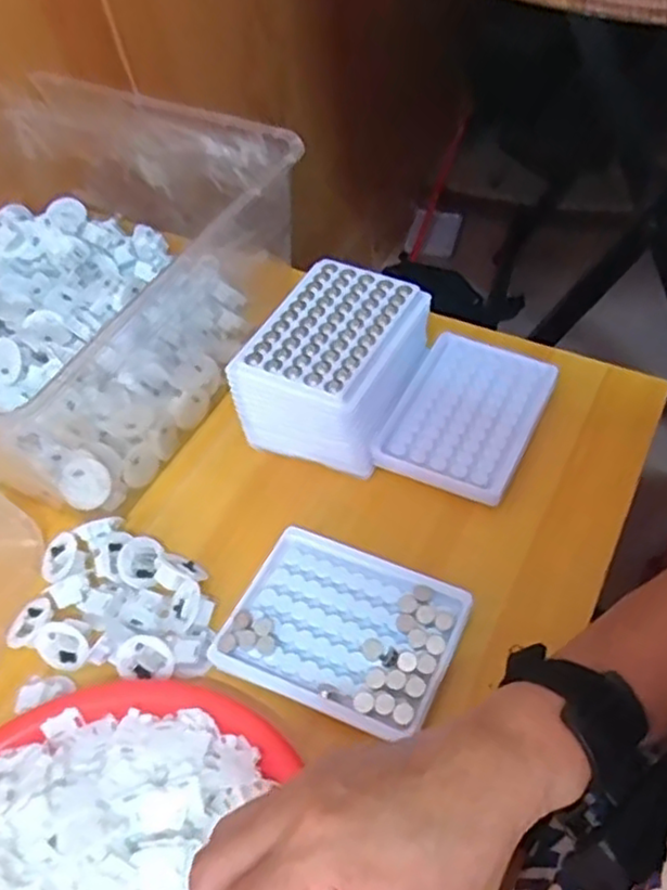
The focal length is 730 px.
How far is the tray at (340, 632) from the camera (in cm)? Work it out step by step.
Edges: (244, 593), (445, 677)
Physical size ≈ 12.9 cm
Size in the image = √((445 − 244)² + (677 − 593)²) = 218 px
Distance from the camera = focal length × physical size / size in the image = 730 × 12.9 / 218 = 43.2 cm
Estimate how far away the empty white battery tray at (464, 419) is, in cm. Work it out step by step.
Edges: (496, 346), (432, 486)
Physical size ≈ 11.2 cm
Size in the image = √((496 − 432)² + (486 − 346)²) = 154 px
Distance from the camera = focal length × physical size / size in the image = 730 × 11.2 / 154 = 53.1 cm
